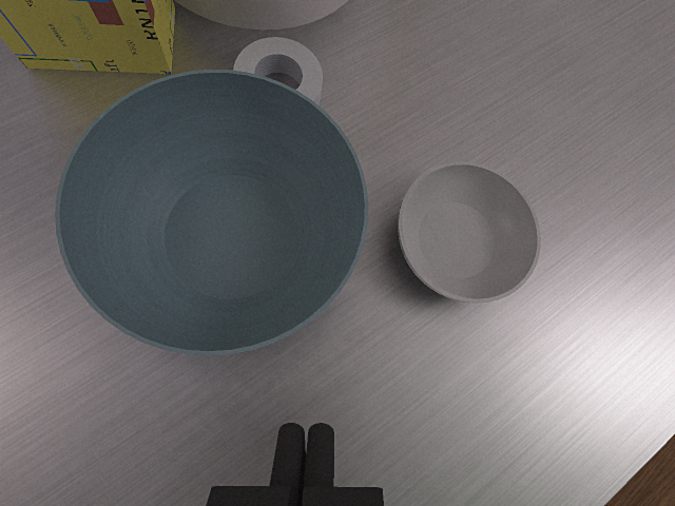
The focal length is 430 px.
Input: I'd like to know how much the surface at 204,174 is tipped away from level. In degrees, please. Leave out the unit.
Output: 39
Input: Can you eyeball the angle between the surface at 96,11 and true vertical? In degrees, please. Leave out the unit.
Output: 0
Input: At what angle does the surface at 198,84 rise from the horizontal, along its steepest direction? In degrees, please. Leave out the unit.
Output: 84
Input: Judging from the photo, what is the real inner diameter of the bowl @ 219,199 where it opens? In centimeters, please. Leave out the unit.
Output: 15
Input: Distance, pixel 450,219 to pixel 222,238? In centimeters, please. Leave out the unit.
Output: 15
